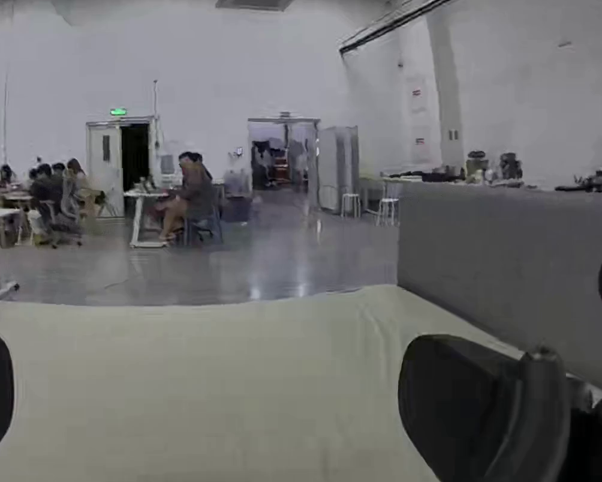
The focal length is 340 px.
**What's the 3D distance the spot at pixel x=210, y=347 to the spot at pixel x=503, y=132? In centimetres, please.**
The vector from the spot at pixel x=210, y=347 to the spot at pixel x=503, y=132 has a length of 743.2 cm.

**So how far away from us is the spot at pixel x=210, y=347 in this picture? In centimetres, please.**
From the lens, the spot at pixel x=210, y=347 is about 111.9 cm away.

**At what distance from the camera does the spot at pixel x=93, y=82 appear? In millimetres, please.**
The estimated depth of the spot at pixel x=93, y=82 from the camera is 5560 mm.

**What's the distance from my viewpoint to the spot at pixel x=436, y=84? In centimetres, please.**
The spot at pixel x=436, y=84 lies at roughly 716.1 cm from the camera.

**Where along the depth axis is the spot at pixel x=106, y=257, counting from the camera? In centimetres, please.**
The spot at pixel x=106, y=257 appears at a camera distance of 368.8 cm.

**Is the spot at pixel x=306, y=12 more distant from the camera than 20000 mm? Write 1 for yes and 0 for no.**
0

